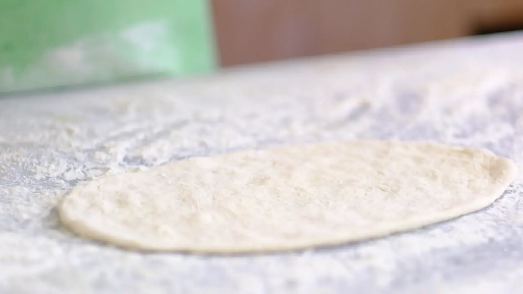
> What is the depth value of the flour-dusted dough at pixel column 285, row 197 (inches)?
19.5
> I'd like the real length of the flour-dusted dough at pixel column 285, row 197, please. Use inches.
10.2
